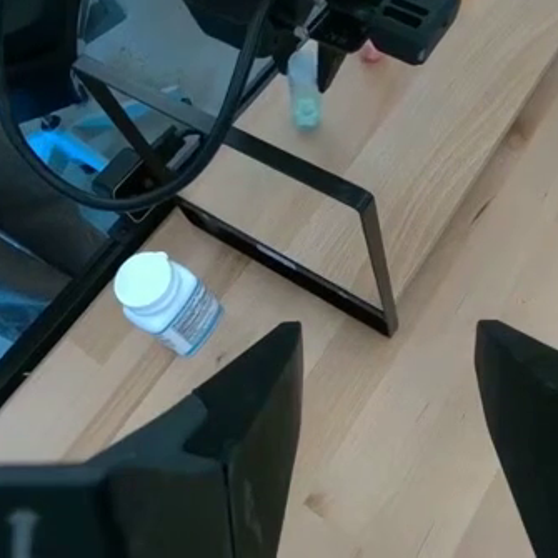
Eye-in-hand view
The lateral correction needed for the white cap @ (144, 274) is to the left.
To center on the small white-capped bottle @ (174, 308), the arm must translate left.
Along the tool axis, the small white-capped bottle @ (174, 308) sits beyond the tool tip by 8.9 inches.
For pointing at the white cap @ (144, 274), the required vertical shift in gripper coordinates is down.
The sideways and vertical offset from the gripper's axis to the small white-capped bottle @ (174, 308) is 5.1 inches to the left and 4.1 inches down.
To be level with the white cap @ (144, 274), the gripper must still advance 8.8 inches.
